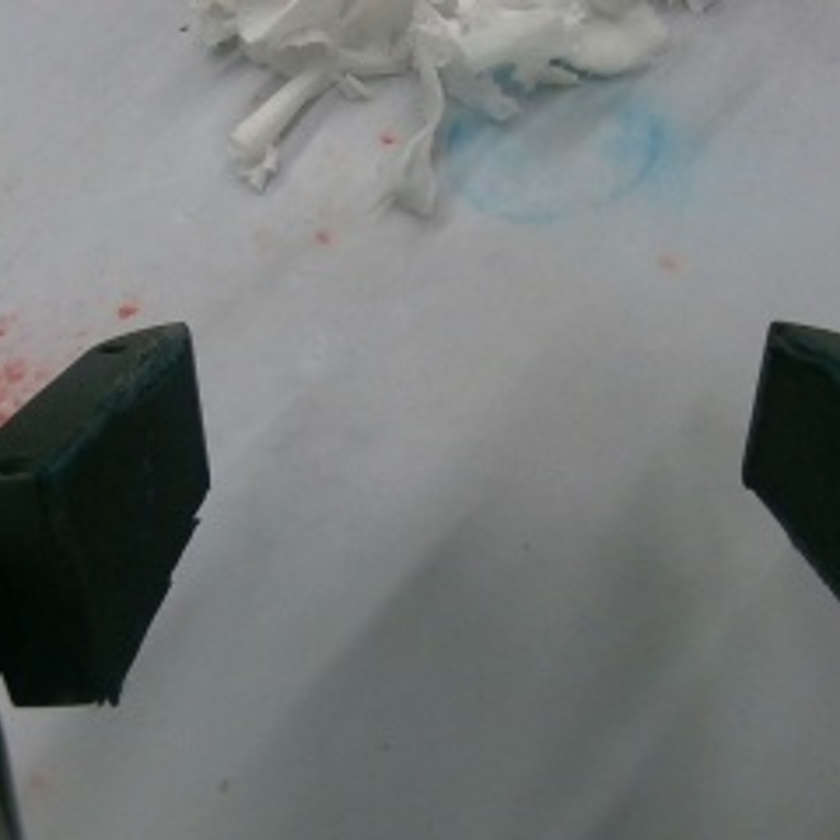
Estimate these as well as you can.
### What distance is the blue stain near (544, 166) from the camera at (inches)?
The camera is 6.2 in from the blue stain near (544, 166).

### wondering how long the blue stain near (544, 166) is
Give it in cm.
It's 4.7 cm long.

